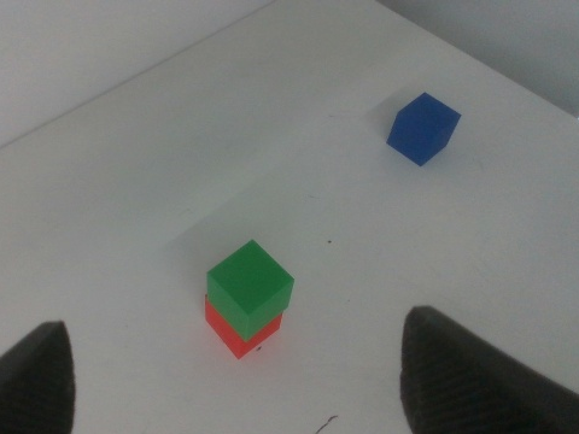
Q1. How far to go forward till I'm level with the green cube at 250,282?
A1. 276mm

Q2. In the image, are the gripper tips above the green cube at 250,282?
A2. no

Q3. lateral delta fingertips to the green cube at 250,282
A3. 16mm to the right

